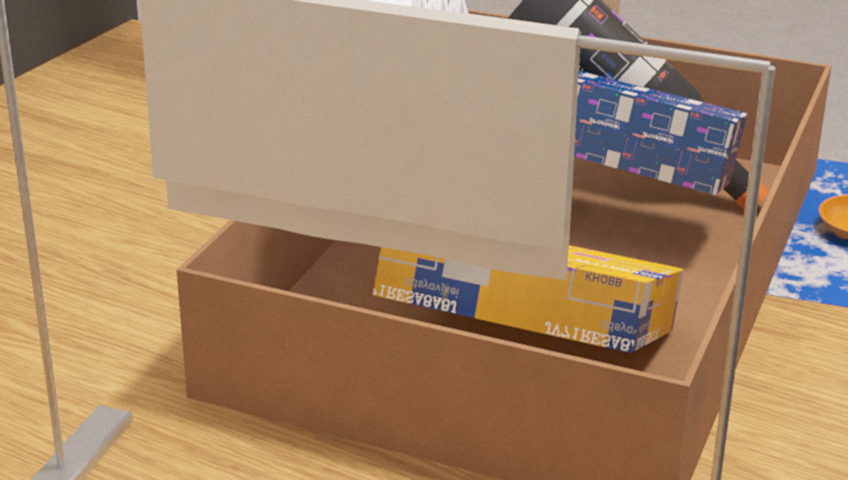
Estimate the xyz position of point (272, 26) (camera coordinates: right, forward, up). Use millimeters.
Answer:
(-88, 897, 124)

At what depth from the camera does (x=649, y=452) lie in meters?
1.088

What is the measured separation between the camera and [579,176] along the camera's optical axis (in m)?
1.575

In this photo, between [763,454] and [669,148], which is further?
[669,148]

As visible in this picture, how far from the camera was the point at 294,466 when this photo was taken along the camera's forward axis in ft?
3.819

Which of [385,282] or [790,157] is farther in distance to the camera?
[790,157]

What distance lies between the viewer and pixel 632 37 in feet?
4.844

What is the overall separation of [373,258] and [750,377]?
1.200 feet

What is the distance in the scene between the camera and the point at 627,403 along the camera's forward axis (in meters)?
1.076

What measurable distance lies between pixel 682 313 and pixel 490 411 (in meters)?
0.292

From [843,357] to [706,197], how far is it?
0.942 ft

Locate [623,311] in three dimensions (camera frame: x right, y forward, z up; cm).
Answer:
(15.1, 116.3, -5.4)

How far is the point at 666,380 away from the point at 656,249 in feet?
1.324

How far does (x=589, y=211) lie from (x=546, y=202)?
62.8cm

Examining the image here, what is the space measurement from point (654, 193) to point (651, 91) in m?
0.151

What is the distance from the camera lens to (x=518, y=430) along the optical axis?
112.4 cm

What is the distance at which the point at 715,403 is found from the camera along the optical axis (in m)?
1.199

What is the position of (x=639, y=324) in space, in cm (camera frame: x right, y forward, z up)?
(16.4, 116.9, -6.4)

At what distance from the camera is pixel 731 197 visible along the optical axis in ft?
5.046

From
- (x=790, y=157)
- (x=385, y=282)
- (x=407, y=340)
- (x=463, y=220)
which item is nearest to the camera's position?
(x=463, y=220)

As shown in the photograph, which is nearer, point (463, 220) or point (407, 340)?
point (463, 220)

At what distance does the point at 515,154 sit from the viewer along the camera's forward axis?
88.1 cm

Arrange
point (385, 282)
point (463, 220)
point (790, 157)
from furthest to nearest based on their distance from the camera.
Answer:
point (790, 157) > point (385, 282) > point (463, 220)
